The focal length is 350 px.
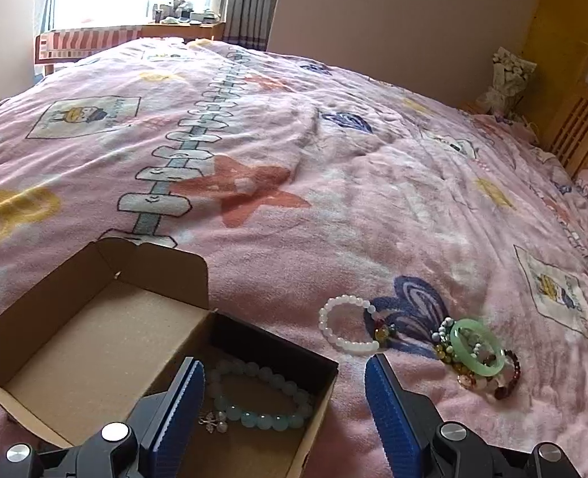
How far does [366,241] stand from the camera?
0.407 metres

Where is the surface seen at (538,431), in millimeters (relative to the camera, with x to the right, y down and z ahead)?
(267, 194, 262)

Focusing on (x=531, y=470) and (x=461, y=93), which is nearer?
(x=531, y=470)

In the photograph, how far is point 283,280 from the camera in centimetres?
32.7

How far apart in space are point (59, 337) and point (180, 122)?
43.3 cm

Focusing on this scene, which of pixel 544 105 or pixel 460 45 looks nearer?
pixel 544 105

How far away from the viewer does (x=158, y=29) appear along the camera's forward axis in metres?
1.601

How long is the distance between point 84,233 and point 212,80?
598 millimetres

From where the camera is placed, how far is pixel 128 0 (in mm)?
1961

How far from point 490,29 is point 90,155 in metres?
2.190

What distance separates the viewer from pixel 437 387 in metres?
0.284

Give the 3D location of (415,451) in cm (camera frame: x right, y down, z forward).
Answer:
(2.9, 4.9, 6.7)

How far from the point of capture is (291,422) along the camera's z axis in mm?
221

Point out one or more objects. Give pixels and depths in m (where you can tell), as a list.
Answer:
- white bead bracelet [349,326]
- pale aqua bead bracelet [261,402]
- green bangle [476,349]
- open cardboard box [103,346]: 0.211 m

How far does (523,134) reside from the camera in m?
1.376

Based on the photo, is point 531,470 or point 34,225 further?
point 34,225

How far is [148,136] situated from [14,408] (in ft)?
1.444

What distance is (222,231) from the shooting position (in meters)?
0.361
